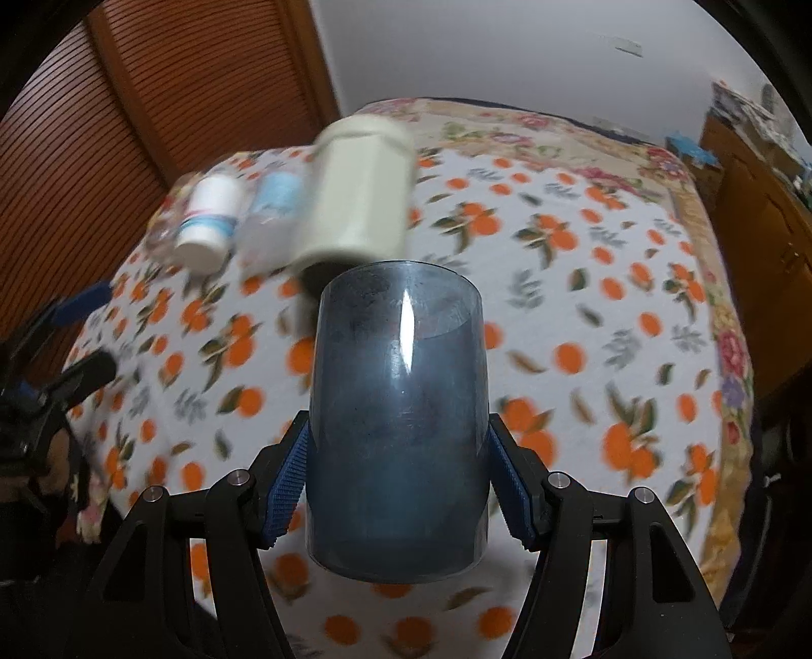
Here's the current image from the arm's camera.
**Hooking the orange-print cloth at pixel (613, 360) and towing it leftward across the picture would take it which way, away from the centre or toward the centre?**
Toward the centre

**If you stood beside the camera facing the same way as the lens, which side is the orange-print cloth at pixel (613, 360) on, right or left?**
Right

